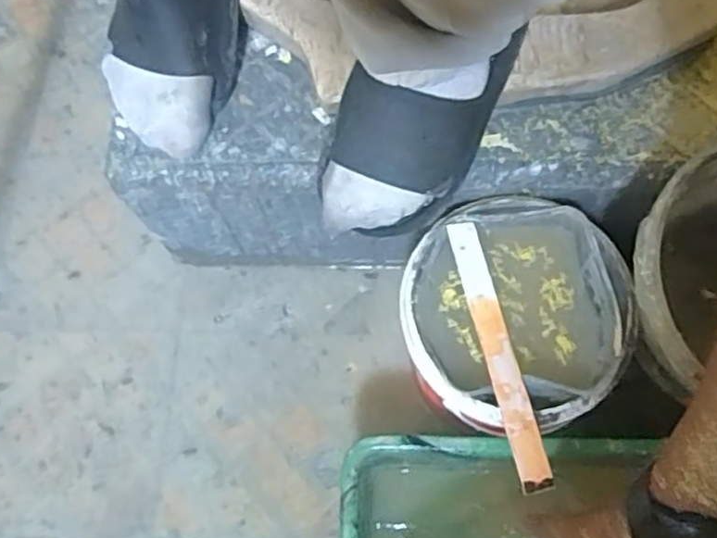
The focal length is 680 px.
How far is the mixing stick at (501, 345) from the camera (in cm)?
51.4
